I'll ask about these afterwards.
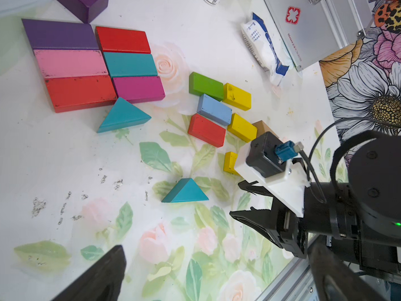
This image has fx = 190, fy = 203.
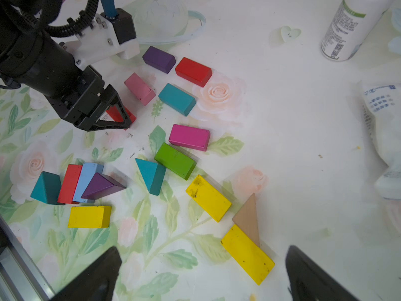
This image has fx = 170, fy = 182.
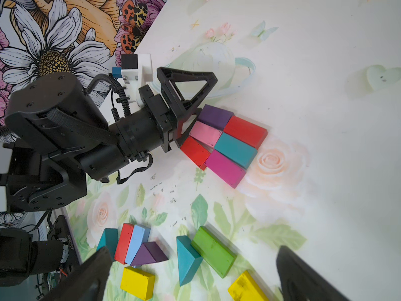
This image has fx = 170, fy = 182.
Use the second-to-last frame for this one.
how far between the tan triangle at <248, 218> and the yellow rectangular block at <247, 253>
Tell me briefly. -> Roughly 3.9 centimetres.
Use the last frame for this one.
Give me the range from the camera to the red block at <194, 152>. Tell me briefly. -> Estimated at 29.5 centimetres.
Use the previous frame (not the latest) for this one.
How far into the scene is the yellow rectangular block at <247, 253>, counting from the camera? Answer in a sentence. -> Its depth is about 19.5 centimetres.
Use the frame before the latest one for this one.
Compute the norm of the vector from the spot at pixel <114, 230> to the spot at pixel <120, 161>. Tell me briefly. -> Estimated: 10.1 centimetres.
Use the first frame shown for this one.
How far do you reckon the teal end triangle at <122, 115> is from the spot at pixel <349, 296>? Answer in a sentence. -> The distance is about 23.1 centimetres.
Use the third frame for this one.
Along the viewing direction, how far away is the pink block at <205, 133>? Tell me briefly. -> Roughly 29.5 centimetres from the viewpoint.
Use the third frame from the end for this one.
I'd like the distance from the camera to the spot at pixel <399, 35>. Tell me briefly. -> Roughly 47.8 centimetres.
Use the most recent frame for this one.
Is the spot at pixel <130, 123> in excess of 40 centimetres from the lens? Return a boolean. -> False
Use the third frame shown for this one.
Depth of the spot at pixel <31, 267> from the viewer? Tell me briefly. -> 30.6 centimetres, roughly.
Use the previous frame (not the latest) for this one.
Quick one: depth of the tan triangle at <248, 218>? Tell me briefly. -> 19.4 centimetres from the camera.
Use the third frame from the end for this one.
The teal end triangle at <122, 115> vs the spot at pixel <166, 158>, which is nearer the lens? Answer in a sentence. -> The teal end triangle at <122, 115> is closest.
